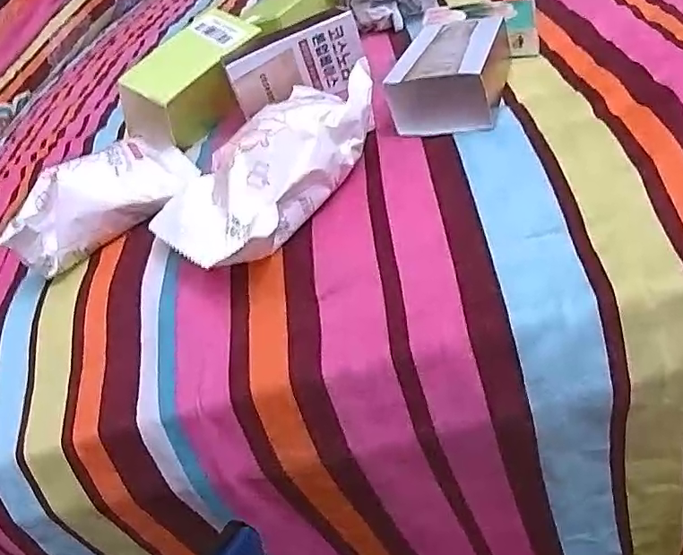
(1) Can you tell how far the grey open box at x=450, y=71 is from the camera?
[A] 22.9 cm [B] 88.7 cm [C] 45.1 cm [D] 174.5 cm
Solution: [A]
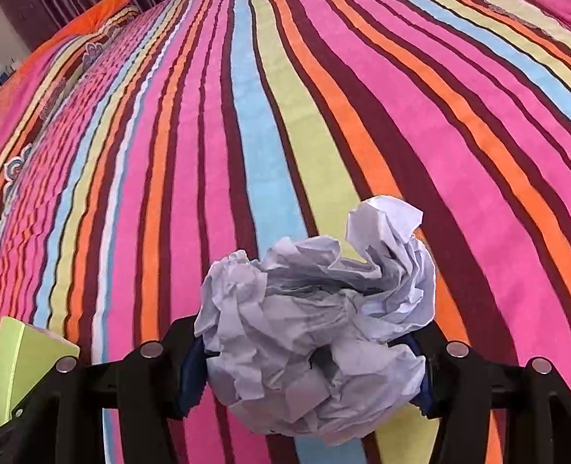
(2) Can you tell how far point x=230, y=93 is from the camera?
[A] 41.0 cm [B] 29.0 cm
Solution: [B]
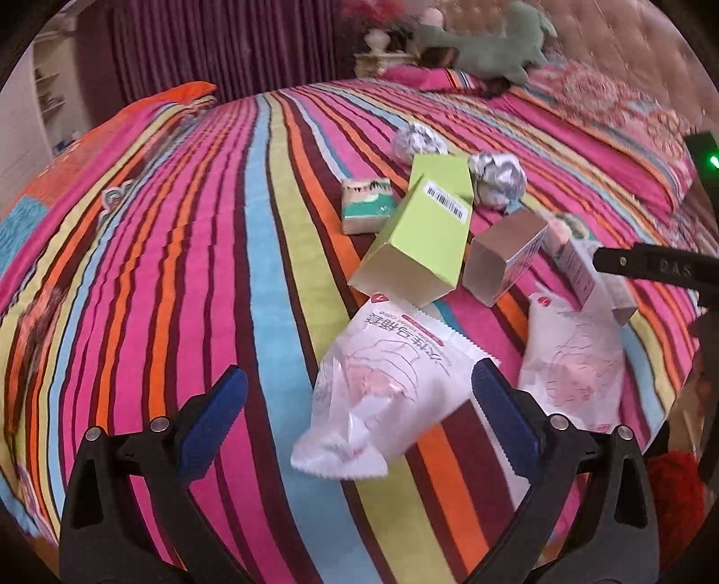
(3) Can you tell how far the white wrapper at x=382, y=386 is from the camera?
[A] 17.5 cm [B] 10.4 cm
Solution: [B]
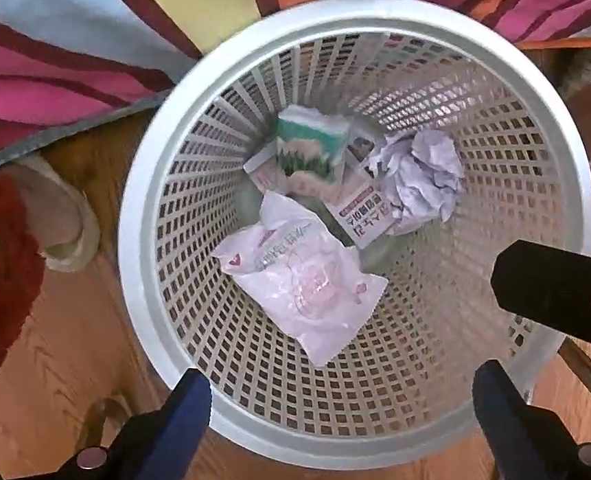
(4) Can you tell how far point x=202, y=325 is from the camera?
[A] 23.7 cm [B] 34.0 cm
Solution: [A]
